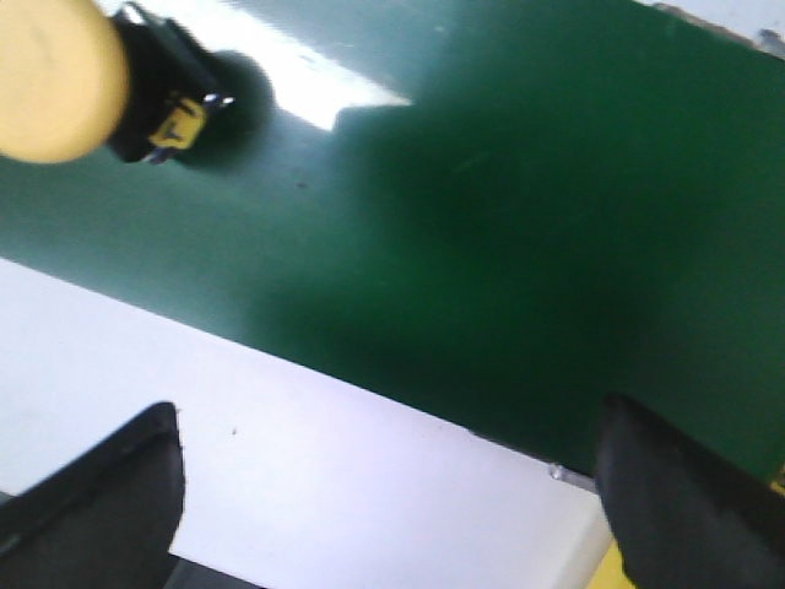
The end effector points straight at the yellow button at (64, 68) after shifting 5.7 centimetres to the left and 6.8 centimetres up.
In the pointing direction, the distance still to close between the jaws and the yellow button at (64, 68) is 0.9 centimetres.
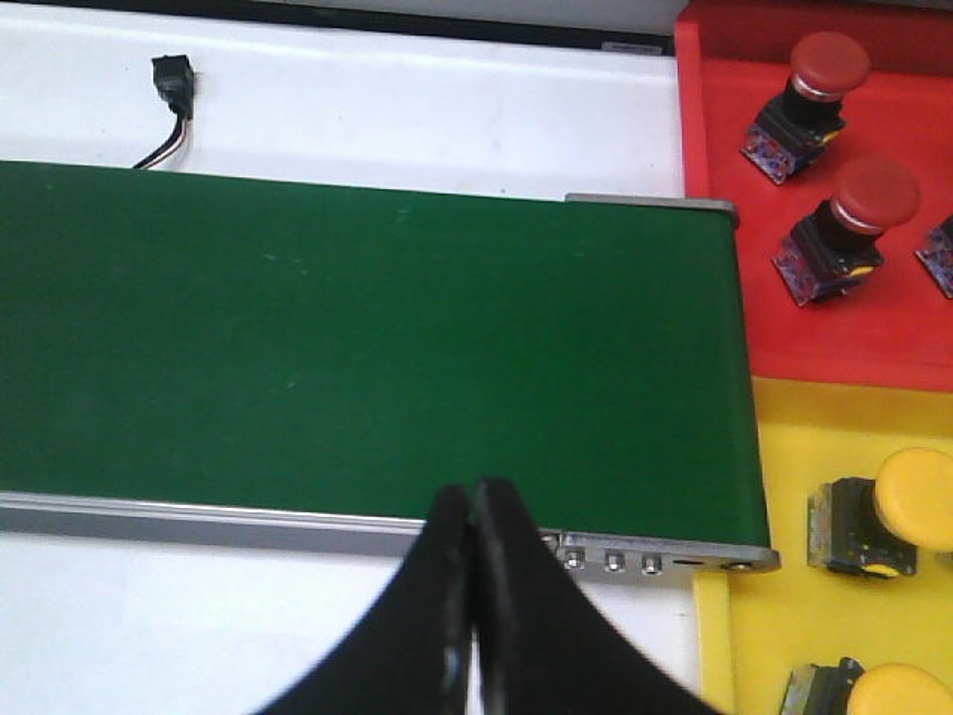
The end effector points straight at the yellow tray at (792, 617) after shifting 13.4 centimetres to the right and 15.2 centimetres down.
In the pointing direction, the distance still to close between the jaws and the red button at (828, 60) is 29.1 centimetres.
